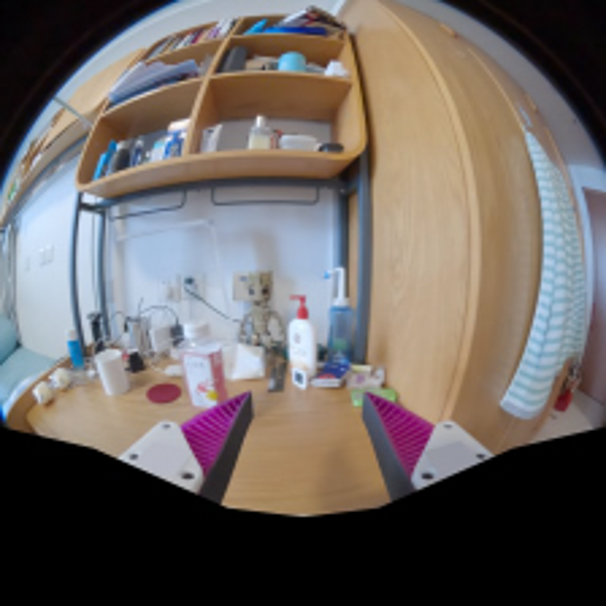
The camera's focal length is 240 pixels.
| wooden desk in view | 1. |
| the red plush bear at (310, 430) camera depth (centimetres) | Not found. |
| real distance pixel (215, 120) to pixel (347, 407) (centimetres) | 82.2 |
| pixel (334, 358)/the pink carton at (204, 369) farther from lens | pixel (334, 358) |
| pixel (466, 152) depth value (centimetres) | 19.5 |
